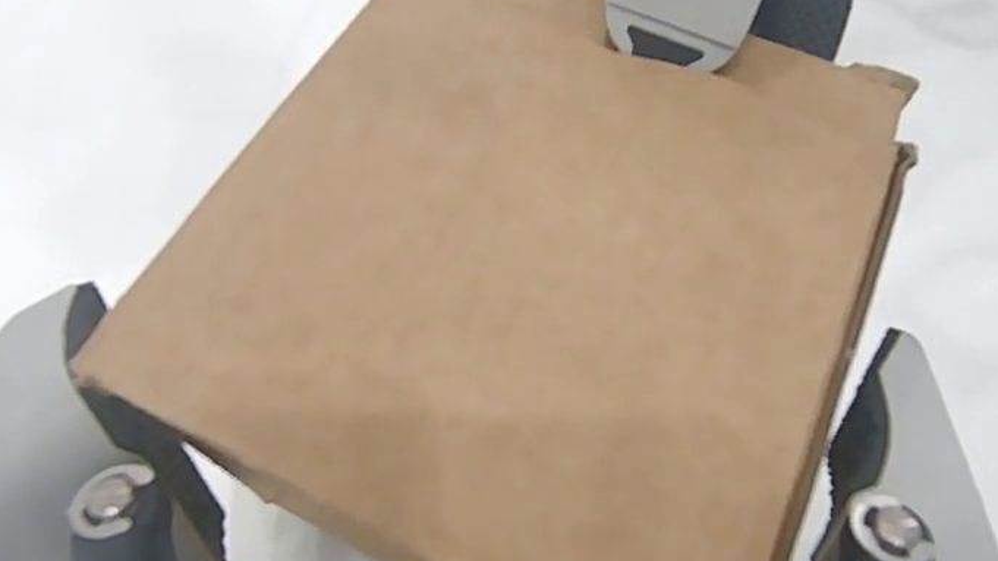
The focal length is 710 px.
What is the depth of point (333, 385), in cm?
8.8
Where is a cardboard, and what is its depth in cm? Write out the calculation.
Pixel: (523, 305)
Edge pixels: (215, 189), (834, 405)
Size in pixels = √((834 − 215)² + (405 − 189)²) = 656 px
Real size ≈ 9.0 cm
Depth = focal length × real size ÷ size in pixels = 710 × 9.0 ÷ 656 = 9.7 cm
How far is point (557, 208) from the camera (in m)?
0.100
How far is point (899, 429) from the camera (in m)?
0.096
